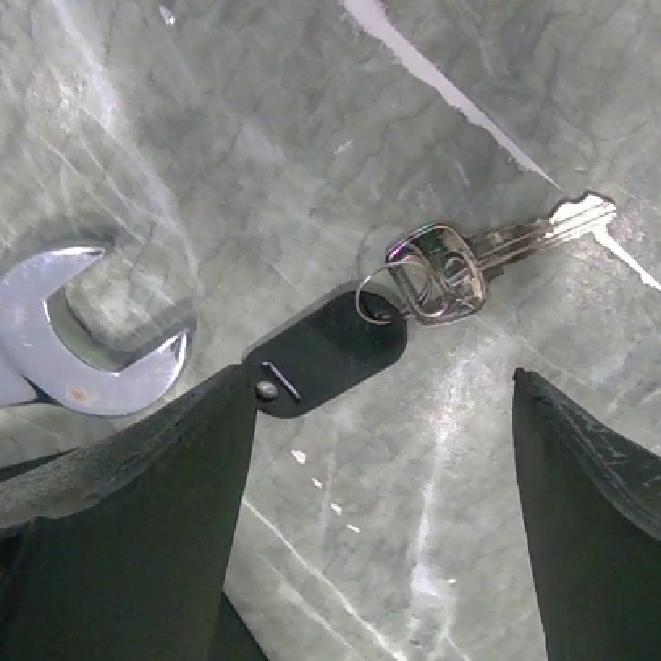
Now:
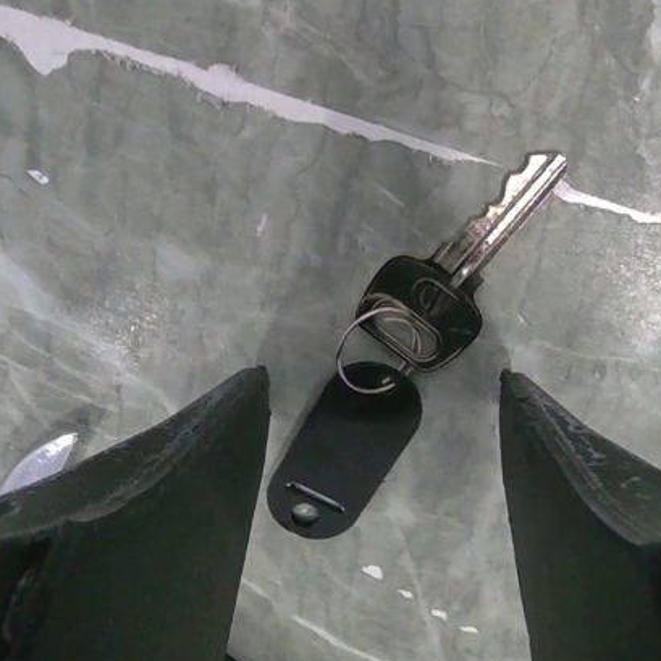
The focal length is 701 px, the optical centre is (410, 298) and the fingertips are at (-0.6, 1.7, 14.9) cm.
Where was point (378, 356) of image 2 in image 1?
[389, 295]
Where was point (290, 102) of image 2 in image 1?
[418, 58]
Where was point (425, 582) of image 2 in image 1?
[337, 480]
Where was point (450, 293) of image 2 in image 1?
[472, 271]
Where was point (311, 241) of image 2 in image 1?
[378, 179]
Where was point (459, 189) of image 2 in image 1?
[519, 194]
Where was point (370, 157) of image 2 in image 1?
[462, 134]
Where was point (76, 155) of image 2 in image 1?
[209, 14]
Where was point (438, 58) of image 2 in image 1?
[557, 82]
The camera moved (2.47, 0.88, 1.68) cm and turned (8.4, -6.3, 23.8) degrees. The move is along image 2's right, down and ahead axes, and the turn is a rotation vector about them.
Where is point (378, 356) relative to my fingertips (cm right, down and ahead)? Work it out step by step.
Match in image 1: (389, 295)
Lens distortion: small
With the camera's turn undone = (389, 295) rotated by (-8.4, 6.3, -23.8) degrees = (486, 389)
Parallax in x = 486 - 378 = 108 px
Pixels from centre = 486 - 410 = 76 px
Depth = (focal length * move right - pixels from centre * move ahead) / parallax = (701 * 2.47 - 76 * 1.68) / 108 = (1731.47 - 127.68) / 108 = 1603.79 / 108 = 14.8 cm
Right of the camera = (x - centre x) * depth / focal length = (378 - 410) * 14.8 / 701 = -0.7 cm
Down from the camera = (y - centre y) * depth / focal length = (356 - 298) * 14.8 / 701 = 1.2 cm
From the fingertips = (right, down, depth) - fingertips = (-0.7, 1.2, 14.8) - (-0.6, 1.7, 14.9) = (-0.1, -0.5, -0.1) cm
Between the fingers? yes
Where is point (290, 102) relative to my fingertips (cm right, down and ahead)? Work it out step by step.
Match in image 1: (418, 58)
Lens distortion: small
With the camera's turn undone = (418, 58) rotated by (-8.4, 6.3, -23.8) degrees = (418, 166)
Parallax in x = 418 - 290 = 128 px
Pixels from centre = 418 - 410 = 8 px
Depth = (focal length * move right - pixels from centre * move ahead) / parallax = (701 * 2.47 - 8 * 1.68) / 128 = (1731.47 - 13.44) / 128 = 1718.03 / 128 = 13.4 cm
Right of the camera = (x - centre x) * depth / focal length = (290 - 410) * 13.4 / 701 = -2.3 cm
Down from the camera = (y - centre y) * depth / focal length = (102 - 298) * 13.4 / 701 = -3.7 cm
From the fingertips = (right, down, depth) - fingertips = (-2.3, -3.7, 13.4) - (-0.6, 1.7, 14.9) = (-1.7, -5.4, -1.5) cm
Between the fingers? no
